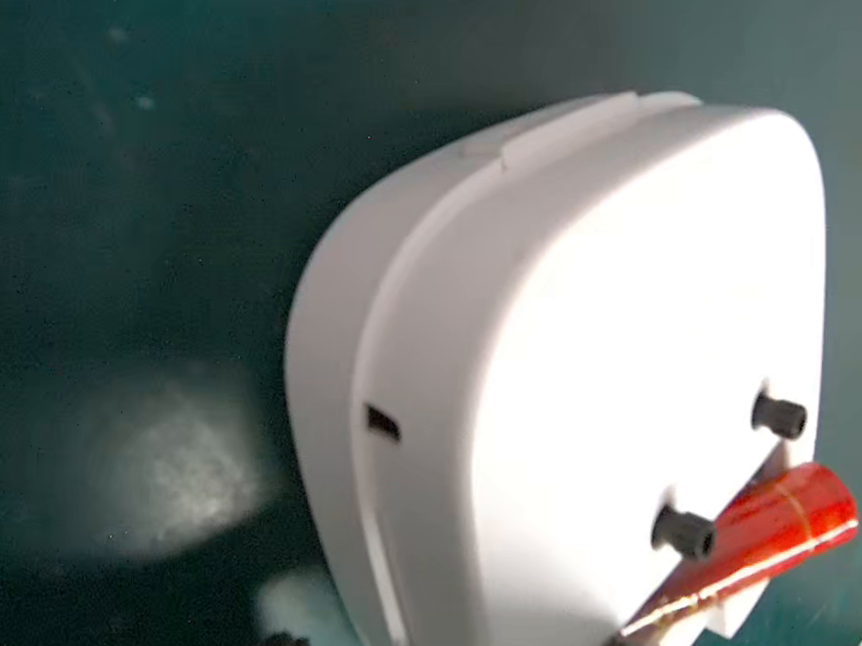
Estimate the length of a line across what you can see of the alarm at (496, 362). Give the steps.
Real size ≈ 7.5 cm
Opposite edges: (314, 250), (727, 505)
Size in the image = sqrt((727 - 314)^2 + (505 - 250)^2) = 485 px
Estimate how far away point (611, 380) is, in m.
0.081
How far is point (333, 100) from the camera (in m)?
0.089
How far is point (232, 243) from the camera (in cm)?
8.3
